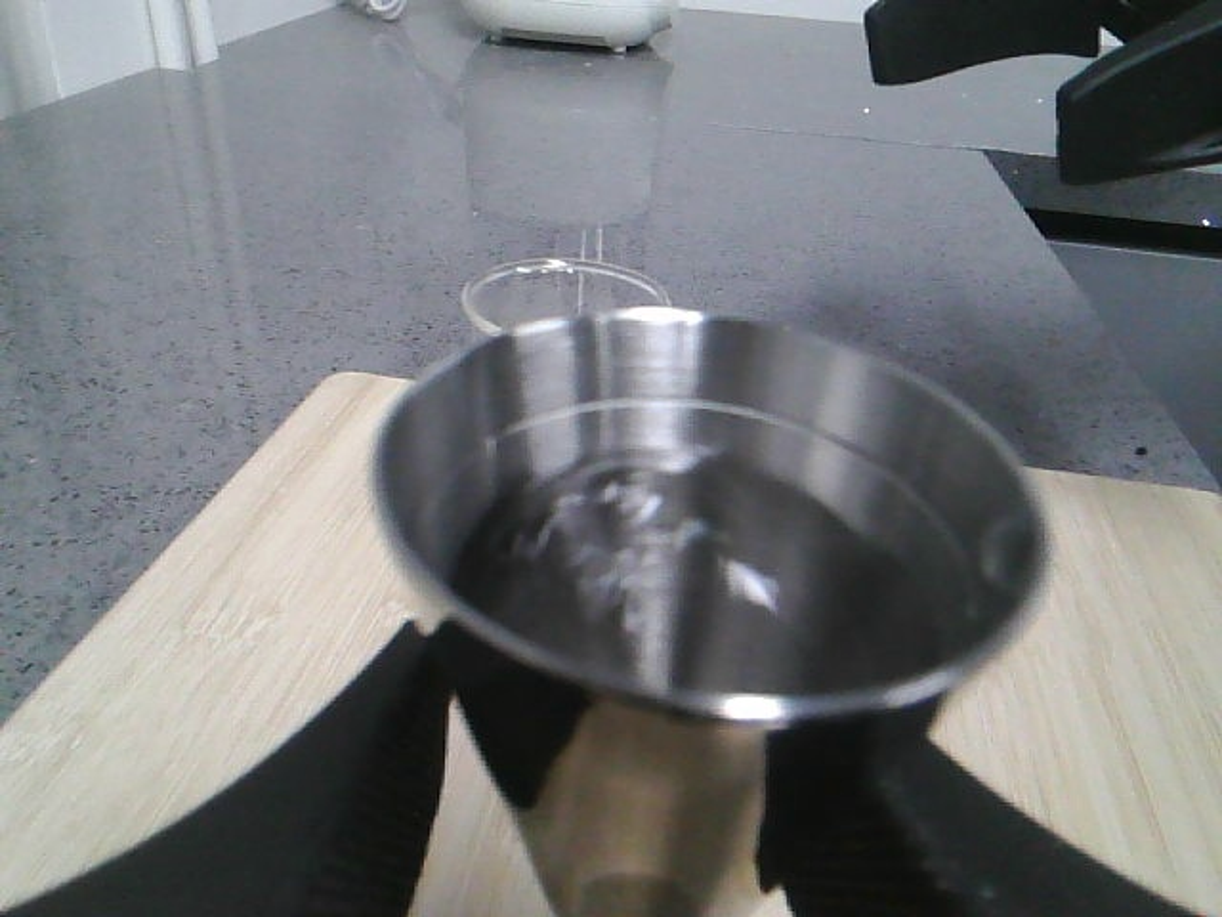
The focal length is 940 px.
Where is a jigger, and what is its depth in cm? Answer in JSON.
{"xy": [711, 553], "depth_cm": 12.0}
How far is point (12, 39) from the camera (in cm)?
60.8
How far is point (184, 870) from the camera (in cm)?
6.5
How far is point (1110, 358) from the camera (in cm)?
39.8
